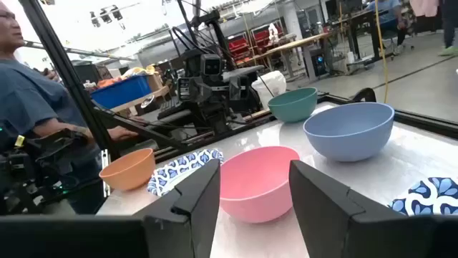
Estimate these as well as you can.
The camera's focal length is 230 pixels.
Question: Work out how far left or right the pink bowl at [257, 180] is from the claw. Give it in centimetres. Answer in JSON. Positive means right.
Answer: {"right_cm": 3.6}

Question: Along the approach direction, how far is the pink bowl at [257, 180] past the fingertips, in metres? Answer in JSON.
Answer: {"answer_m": 0.258}

